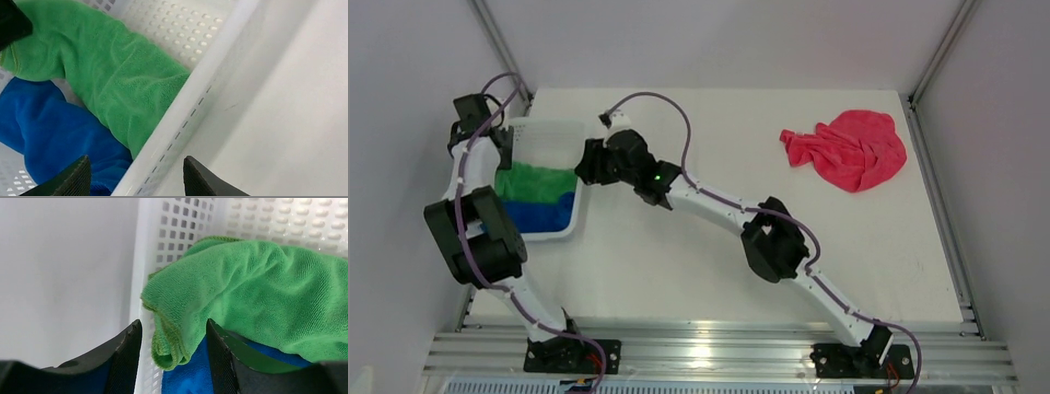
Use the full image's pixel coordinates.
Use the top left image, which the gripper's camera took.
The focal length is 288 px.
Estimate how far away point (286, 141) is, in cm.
23.1
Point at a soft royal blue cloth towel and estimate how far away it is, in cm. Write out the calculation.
Pixel: (50, 133)
Edge pixels: (29, 174), (89, 114)
Span in the image = sqrt((89 - 29)**2 + (174 - 114)**2) = 85 px
Real span ~ 9.5 cm
Distance from the camera = focal length * real span / span in the image = 288 * 9.5 / 85 = 32.2 cm
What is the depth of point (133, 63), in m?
0.296
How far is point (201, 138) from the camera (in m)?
0.273
